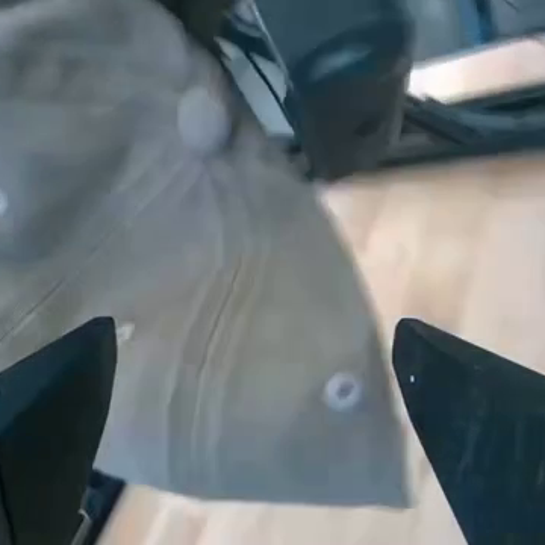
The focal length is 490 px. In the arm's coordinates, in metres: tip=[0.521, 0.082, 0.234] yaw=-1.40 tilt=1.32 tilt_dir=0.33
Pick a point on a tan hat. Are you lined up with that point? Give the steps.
Tan hat: pixel (105, 196)
Where the gripper would land, going straight down: (302, 422)
Offset right in the picture: about -0.027 m
Offset up in the picture: about 0.048 m
Picture right, in the arm's axes = (cos(yaw), sin(yaw)) = (cos(-1.40), sin(-1.40)) = (0.170, -0.985)
Picture up, in the arm's axes = (-sin(yaw), cos(yaw)) = (0.985, 0.170)
Move = offset right * picture right + offset up * picture up = -0.027 * (0.170, -0.985) + 0.048 * (0.985, 0.170) = (0.043, 0.035) m
Target = tip + move = (0.521, 0.082) + (0.043, 0.035) = (0.564, 0.117) m
Length of the move = sqrt(0.043^2 + 0.035^2) = 0.055 m
Lined up (within 0.02 m)? 0.055 >= 0.02, so no
